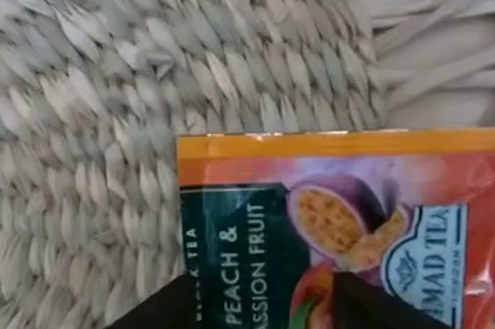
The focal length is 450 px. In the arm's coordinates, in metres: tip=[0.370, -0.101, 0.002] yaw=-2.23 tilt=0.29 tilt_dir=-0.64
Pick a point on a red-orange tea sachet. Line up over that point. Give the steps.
Red-orange tea sachet: at (376, 228)
Where the gripper would land: (268, 296)
Gap right in the picture ~ 0.022 m
Gap up in the picture ~ 0.017 m
Picture right, in the arm's axes = (cos(yaw), sin(yaw)) = (cos(-2.23), sin(-2.23)) = (-0.612, -0.790)
Picture up, in the arm's axes = (-sin(yaw), cos(yaw)) = (0.790, -0.612)
Move = gap right * picture right + gap up * picture up = 0.022 * (-0.612, -0.790) + 0.017 * (0.790, -0.612) = (0.000, -0.028) m
Goal = tip + move = (0.370, -0.101) + (0.000, -0.028) = (0.370, -0.129) m
Length of the move = sqrt(0.000**2 + (-0.028)**2) = 0.028 m
Lined up to begin with (within 0.02 m)? 0.028 >= 0.02, so no
